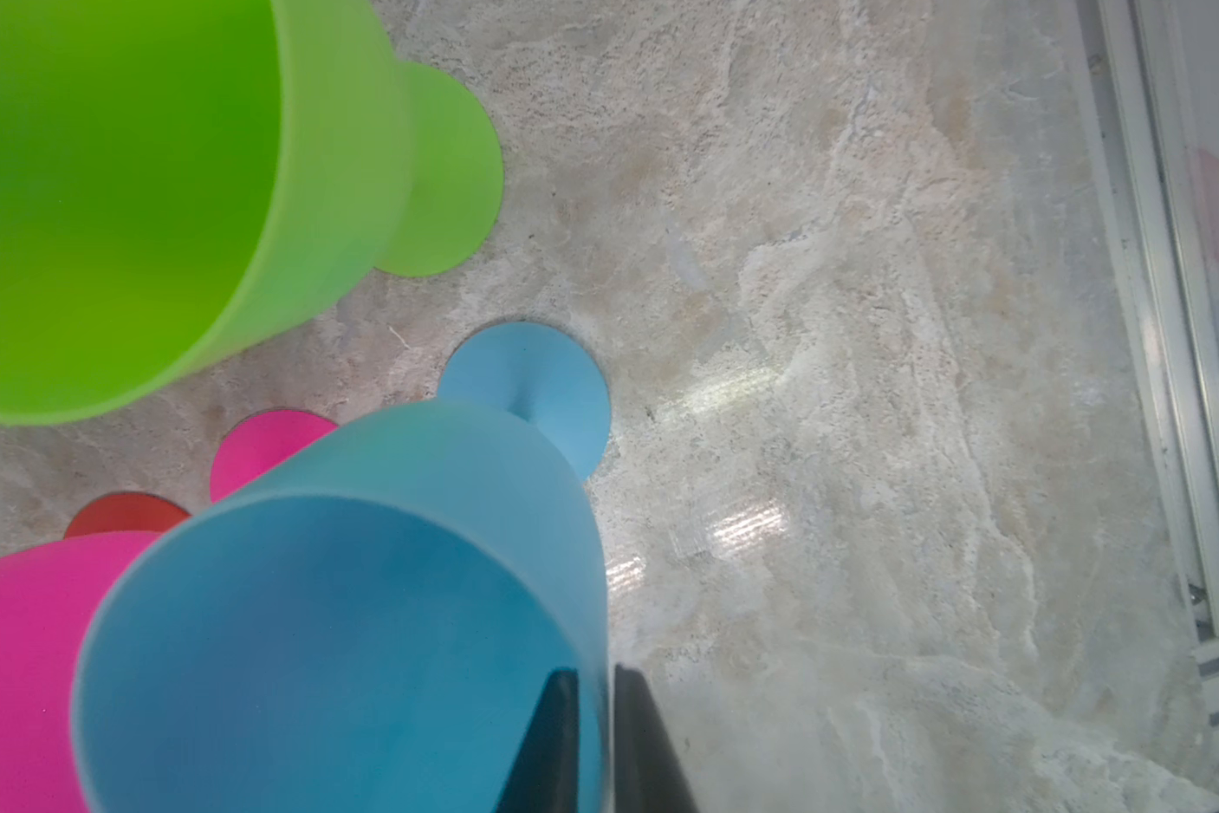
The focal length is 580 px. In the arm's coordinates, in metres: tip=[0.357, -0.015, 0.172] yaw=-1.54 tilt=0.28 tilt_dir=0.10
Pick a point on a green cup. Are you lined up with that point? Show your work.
Green cup: at (41, 277)
Spot straight below the gripper: (594, 425)
Offset right in the image ≈ -0.095 m
Offset up in the image ≈ 0.064 m
Image right, in the arm's axes = (cos(yaw), sin(yaw)) = (cos(-1.54), sin(-1.54)) = (0.031, -1.000)
Image up, in the arm's axes = (-sin(yaw), cos(yaw)) = (1.000, 0.031)
Move = offset right · image right + offset up · image up = -0.095 · (0.031, -1.000) + 0.064 · (1.000, 0.031) = (0.061, 0.097) m
Goal = tip + move = (0.357, -0.015) + (0.061, 0.097) = (0.418, 0.082) m
Length of the move = √(0.061² + 0.097²) = 0.115 m
Lined up (within 0.02 m)? 0.115 ≥ 0.02, so no
